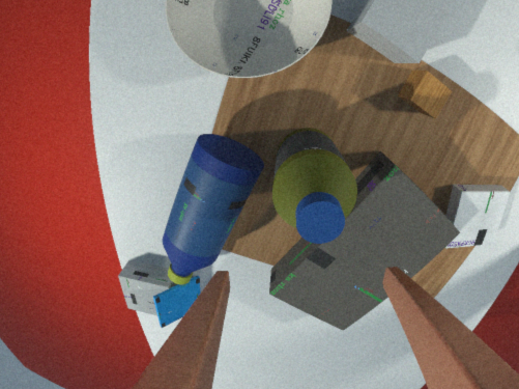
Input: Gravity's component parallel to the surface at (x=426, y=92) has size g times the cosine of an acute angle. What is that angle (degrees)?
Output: Around 90°
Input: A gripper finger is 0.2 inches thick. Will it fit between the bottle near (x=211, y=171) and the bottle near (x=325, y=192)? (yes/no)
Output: Yes
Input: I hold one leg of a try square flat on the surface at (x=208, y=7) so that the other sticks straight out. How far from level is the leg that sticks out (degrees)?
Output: Around 53°
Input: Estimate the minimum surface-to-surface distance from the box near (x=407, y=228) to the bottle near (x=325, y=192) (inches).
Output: Around 0.9 inches
